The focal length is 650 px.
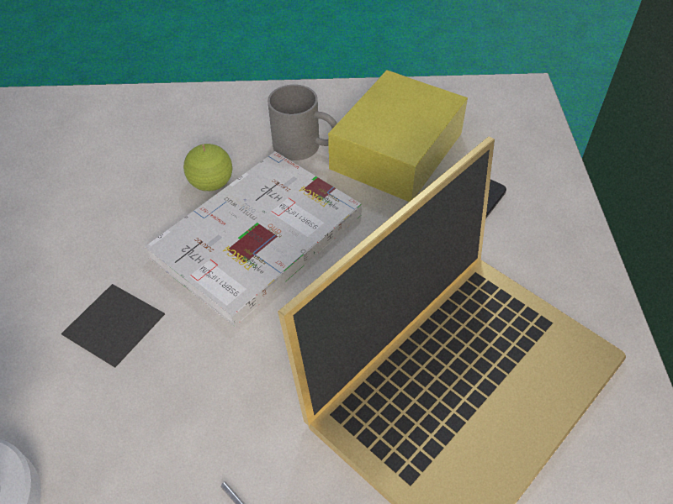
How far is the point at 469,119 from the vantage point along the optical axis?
1.02 metres

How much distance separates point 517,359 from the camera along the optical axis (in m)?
0.73

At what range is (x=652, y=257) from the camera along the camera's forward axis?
1002mm

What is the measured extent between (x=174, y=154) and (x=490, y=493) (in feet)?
2.12

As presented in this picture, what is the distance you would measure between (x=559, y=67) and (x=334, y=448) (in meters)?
1.99

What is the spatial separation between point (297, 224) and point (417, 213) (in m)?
0.25

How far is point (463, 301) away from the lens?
78.5 cm

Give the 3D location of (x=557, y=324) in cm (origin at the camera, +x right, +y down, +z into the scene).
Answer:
(25.9, 8.5, 76.4)

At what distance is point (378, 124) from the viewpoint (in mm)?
908

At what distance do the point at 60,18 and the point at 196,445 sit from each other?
233.8 centimetres

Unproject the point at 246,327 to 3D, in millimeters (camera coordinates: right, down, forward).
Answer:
(-107, 90, 779)

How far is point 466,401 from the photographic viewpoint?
0.70 m

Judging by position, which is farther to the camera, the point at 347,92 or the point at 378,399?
the point at 347,92

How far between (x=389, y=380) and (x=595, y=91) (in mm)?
1821

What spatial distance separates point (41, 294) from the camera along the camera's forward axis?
81.3cm

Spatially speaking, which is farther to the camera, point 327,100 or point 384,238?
point 327,100

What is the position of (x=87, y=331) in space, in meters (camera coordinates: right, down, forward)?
(-0.296, 0.095, 0.774)

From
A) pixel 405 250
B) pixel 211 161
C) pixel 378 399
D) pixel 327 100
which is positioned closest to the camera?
pixel 405 250

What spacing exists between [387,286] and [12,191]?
590 mm

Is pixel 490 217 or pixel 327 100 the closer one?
pixel 490 217

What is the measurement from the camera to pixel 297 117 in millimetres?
904

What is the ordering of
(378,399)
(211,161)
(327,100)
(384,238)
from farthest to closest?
(327,100), (211,161), (378,399), (384,238)

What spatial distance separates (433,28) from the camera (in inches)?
96.66
